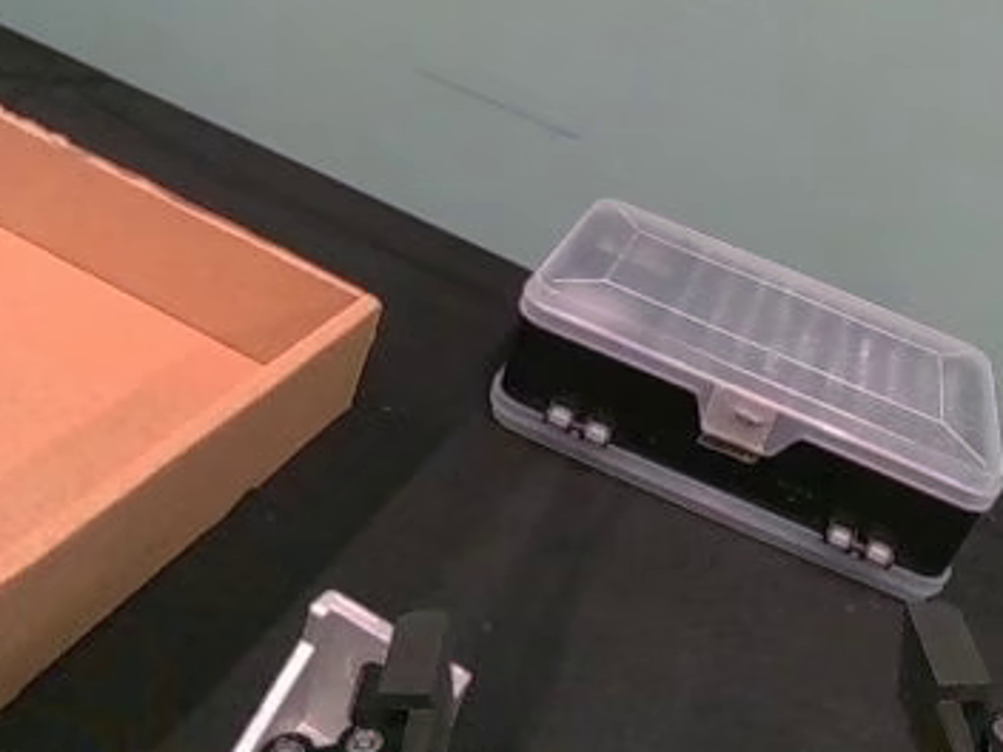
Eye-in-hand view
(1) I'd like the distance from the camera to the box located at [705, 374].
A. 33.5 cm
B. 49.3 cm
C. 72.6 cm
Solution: A. 33.5 cm
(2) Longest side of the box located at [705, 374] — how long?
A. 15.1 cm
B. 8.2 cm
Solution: A. 15.1 cm
